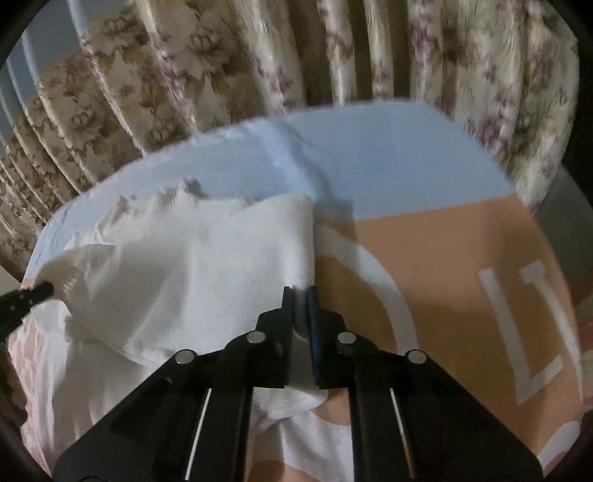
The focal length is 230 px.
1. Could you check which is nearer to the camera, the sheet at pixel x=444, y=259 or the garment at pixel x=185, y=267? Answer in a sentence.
In this photo, of the sheet at pixel x=444, y=259 and the garment at pixel x=185, y=267, the one closer to the camera is the sheet.
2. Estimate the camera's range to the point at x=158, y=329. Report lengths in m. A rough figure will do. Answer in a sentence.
In this image, the depth of the point at x=158, y=329 is roughly 0.14 meters.
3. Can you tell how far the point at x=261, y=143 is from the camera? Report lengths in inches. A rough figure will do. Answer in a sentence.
Relative to the camera, the point at x=261, y=143 sits at a depth of 11 inches.
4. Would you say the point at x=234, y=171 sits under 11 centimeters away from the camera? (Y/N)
N
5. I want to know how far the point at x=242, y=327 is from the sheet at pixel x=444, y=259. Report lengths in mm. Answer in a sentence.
The point at x=242, y=327 and the sheet at pixel x=444, y=259 sit about 142 millimeters from each other.
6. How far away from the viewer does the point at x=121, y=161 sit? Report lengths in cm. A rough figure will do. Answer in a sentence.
The distance between the lens and the point at x=121, y=161 is 56 centimeters.
